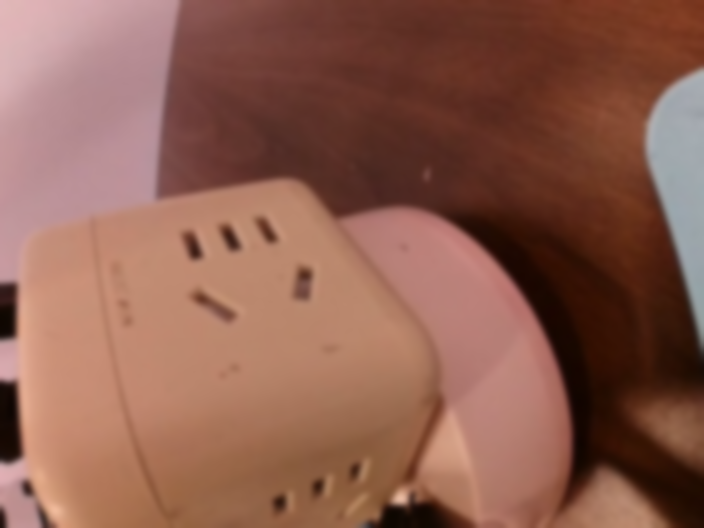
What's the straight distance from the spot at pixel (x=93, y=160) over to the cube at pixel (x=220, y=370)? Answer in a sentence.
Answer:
From the spot at pixel (x=93, y=160) to the cube at pixel (x=220, y=370) it is 45.4 centimeters.
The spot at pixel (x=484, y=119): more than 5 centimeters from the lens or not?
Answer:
yep
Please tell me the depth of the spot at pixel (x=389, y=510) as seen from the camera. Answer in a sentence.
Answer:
Relative to the camera, the spot at pixel (x=389, y=510) sits at a depth of 8.4 centimeters.
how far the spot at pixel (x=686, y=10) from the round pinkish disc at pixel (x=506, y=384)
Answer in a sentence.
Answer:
The 3D distance between the spot at pixel (x=686, y=10) and the round pinkish disc at pixel (x=506, y=384) comes to 8.3 centimeters.
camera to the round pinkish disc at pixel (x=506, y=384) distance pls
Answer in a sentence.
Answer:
Seen from the camera, the round pinkish disc at pixel (x=506, y=384) lies at a depth of 8.1 centimeters.
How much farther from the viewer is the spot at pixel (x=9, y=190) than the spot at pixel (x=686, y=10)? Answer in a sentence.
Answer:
Compared with the spot at pixel (x=686, y=10), the spot at pixel (x=9, y=190) is farther from the lens by 31.9 centimeters.
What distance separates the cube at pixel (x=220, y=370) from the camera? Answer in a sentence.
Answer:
Along the camera's viewing axis, the cube at pixel (x=220, y=370) is 5.6 centimeters out.
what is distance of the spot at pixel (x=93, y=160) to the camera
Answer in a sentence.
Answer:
The range from the camera to the spot at pixel (x=93, y=160) is 42.5 centimeters.
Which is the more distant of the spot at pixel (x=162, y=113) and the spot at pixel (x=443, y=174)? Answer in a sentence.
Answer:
Of the spot at pixel (x=162, y=113) and the spot at pixel (x=443, y=174), the camera is farther from the spot at pixel (x=162, y=113).
